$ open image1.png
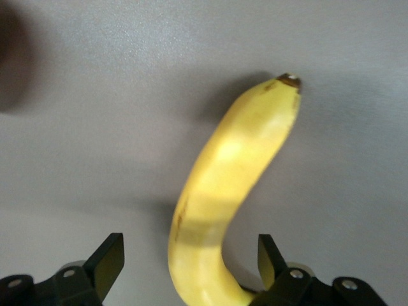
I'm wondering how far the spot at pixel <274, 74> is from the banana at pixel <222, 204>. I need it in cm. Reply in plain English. They're about 8.7 cm apart.
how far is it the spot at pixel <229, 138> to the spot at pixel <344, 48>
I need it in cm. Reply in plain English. Just about 9.0 cm.
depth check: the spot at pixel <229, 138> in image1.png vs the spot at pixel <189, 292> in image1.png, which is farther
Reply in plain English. The farther one is the spot at pixel <189, 292> in image1.png.
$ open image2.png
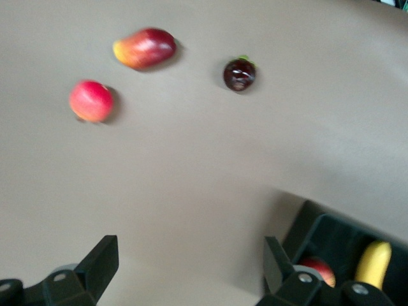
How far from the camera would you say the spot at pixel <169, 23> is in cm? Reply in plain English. Its depth is about 48.9 cm.
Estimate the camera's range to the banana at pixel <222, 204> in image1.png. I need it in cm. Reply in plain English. Looks like 14.7 cm.
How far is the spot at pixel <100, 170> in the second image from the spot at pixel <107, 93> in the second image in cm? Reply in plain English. Roughly 17.4 cm in a straight line.
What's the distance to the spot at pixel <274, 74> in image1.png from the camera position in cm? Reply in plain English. Roughly 15.5 cm from the viewpoint.
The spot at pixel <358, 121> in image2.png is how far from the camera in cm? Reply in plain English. About 48.4 cm.
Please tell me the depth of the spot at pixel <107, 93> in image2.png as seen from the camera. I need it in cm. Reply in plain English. Its depth is about 48.5 cm.
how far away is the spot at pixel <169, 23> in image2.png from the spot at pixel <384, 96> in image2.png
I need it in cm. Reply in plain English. I'd say 44.3 cm.
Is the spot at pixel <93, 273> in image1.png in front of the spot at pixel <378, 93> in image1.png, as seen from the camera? Yes.
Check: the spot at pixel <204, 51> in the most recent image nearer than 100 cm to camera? Yes.
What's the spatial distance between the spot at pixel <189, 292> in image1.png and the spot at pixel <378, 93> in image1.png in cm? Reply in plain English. approx 17.9 cm
